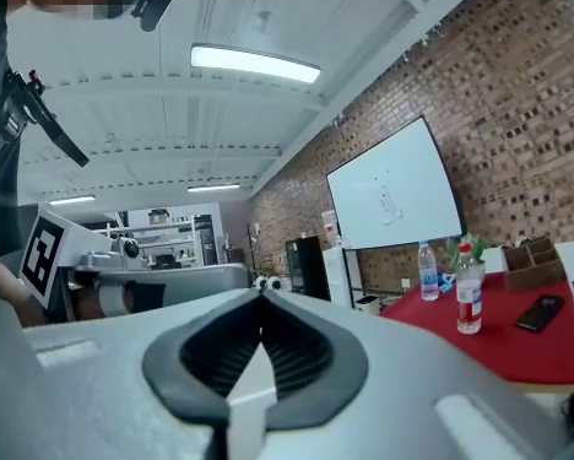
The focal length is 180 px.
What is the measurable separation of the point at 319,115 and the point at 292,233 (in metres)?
2.193

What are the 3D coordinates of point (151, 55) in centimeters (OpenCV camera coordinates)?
(-125.9, -162.3, 98.7)

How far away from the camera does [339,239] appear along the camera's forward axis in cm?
206.0

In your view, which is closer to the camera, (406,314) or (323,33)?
(406,314)

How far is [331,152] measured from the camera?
242.4 centimetres

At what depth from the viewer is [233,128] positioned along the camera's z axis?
262.4cm

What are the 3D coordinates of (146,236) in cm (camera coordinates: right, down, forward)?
(-442.5, 33.9, 494.2)

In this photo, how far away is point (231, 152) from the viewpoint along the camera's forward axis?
3220 millimetres

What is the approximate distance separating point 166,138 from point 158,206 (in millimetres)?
2367

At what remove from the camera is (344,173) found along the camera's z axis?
6.309ft

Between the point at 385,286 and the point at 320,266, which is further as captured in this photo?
the point at 320,266

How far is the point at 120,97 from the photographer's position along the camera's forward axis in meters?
1.280

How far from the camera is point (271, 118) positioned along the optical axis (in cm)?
261.3

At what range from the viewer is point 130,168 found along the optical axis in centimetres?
285.2

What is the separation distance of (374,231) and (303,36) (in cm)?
209.3

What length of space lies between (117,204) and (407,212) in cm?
568.4

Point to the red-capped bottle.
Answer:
[469,296]

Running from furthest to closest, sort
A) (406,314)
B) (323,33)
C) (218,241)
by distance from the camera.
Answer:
(218,241) → (323,33) → (406,314)
